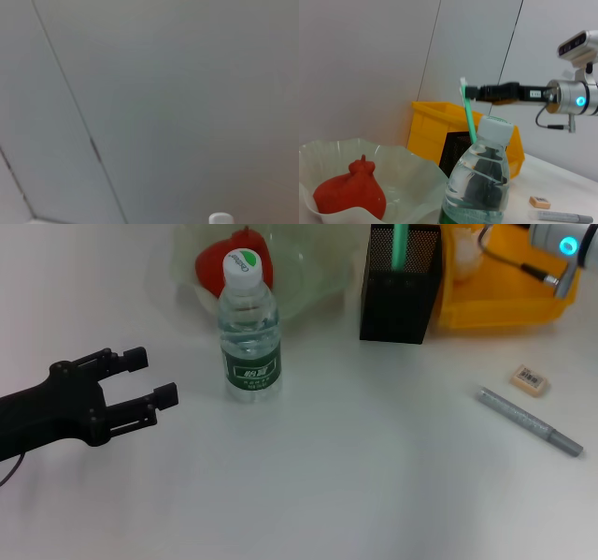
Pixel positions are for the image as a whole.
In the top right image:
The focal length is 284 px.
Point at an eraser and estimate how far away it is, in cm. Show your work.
Pixel: (539, 201)
Edge pixels: (529, 201), (549, 204)
Apparent size = sqrt((549 - 529)^2 + (204 - 201)^2) = 20 px
Actual size ≈ 3.6 cm
Depth = focal length * actual size / apparent size = 284 * 3.6 / 20 = 51.1 cm
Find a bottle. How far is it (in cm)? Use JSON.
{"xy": [478, 182], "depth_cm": 25.4}
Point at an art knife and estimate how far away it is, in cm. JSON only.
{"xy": [560, 216], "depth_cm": 49.3}
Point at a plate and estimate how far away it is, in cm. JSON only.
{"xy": [411, 163], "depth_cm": 47.2}
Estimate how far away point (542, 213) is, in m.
0.489
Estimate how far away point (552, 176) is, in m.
0.736
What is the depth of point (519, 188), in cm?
60.0
